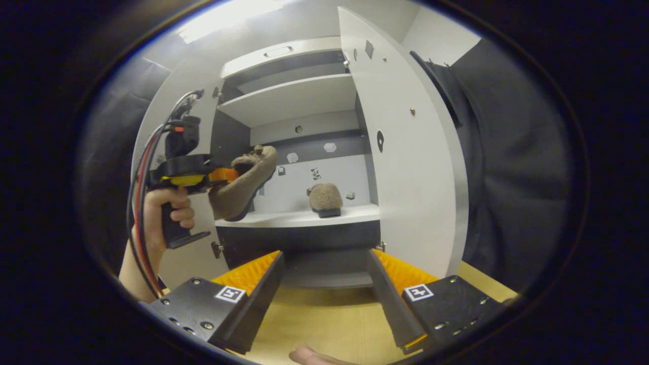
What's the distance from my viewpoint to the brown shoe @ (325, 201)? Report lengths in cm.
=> roughly 36.2 centimetres
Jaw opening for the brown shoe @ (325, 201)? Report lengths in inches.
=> roughly 3.0 inches
